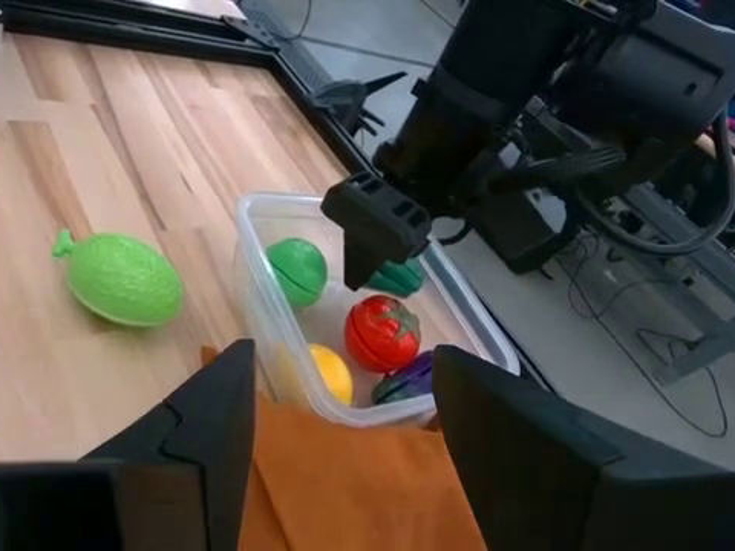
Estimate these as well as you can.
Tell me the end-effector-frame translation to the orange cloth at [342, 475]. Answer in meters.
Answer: right by 0.013 m / down by 0.116 m / forward by 0.095 m
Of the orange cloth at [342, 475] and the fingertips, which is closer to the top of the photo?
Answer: the fingertips
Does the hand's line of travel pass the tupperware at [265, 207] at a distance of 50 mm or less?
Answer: yes
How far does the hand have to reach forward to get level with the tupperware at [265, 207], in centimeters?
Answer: approx. 23.9 cm
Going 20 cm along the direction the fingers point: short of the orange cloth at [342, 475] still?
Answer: no
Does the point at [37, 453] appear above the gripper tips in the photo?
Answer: no
